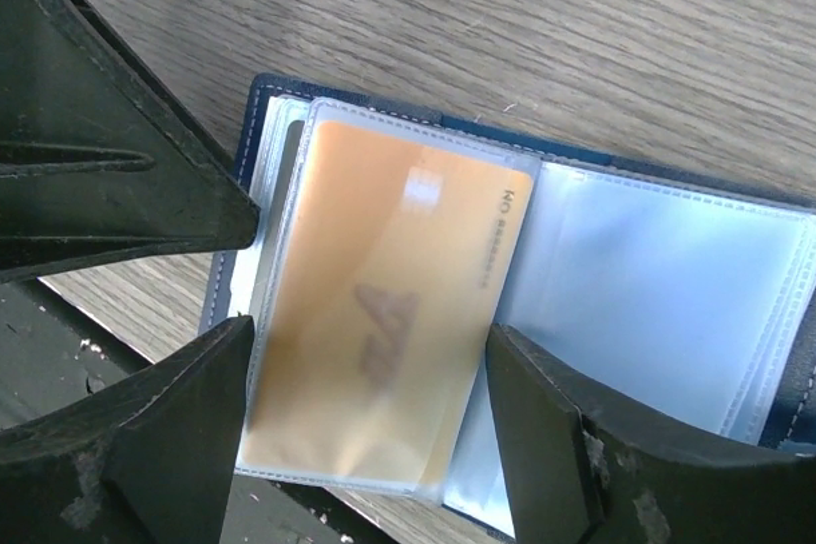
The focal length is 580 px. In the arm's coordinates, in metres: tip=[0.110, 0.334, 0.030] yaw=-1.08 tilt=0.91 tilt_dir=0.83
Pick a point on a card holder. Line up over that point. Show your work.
Card holder: at (808, 304)
Going straight down, the gripper lands at: (364, 337)
Error right in the image ≈ 0.098 m
Error up in the image ≈ 0.012 m
Image right, in the arm's axes = (cos(yaw), sin(yaw)) = (cos(-1.08), sin(-1.08)) = (0.471, -0.882)
Image up, in the arm's axes = (-sin(yaw), cos(yaw)) = (0.882, 0.471)
Move = error right * image right + error up * image up = 0.098 * (0.471, -0.882) + 0.012 * (0.882, 0.471) = (0.057, -0.081) m
Target = tip + move = (0.110, 0.334) + (0.057, -0.081) = (0.167, 0.253) m
Distance to move = sqrt(0.057^2 + (-0.081)^2) = 0.099 m
Already lined up (within 0.02 m)? 0.099 >= 0.02, so no
